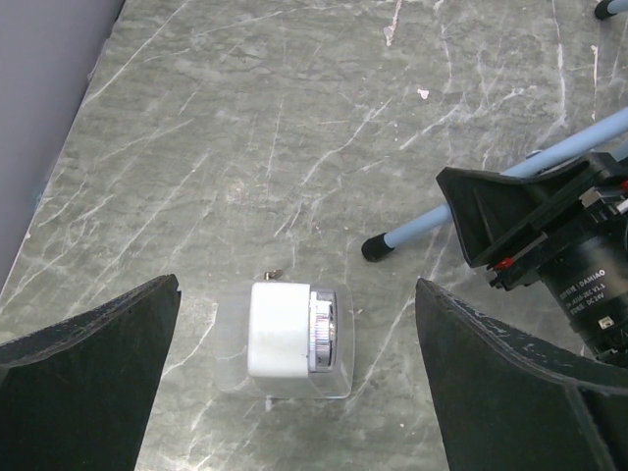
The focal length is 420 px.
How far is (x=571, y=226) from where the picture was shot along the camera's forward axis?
0.223 metres

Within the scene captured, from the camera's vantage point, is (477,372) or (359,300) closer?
(477,372)

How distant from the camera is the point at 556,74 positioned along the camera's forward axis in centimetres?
45.1

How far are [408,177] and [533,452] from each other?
0.354m

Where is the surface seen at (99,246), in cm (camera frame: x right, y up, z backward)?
(-18.9, -1.0, -37.1)

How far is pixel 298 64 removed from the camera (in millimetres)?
433

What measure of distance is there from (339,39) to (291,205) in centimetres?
19.1

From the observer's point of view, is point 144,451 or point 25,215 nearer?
point 144,451

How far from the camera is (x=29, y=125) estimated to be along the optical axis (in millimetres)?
372

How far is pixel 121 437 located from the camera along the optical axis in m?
0.105

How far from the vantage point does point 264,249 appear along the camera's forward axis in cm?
38.0

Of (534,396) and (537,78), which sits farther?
(537,78)

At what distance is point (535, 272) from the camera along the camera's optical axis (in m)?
0.248

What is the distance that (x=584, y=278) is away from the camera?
0.748 ft

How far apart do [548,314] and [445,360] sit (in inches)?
12.64

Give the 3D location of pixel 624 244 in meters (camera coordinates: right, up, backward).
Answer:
(0.164, -0.005, -0.221)

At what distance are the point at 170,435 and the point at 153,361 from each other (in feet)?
0.827

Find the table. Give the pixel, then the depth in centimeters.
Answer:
(222,129), 40.8 centimeters
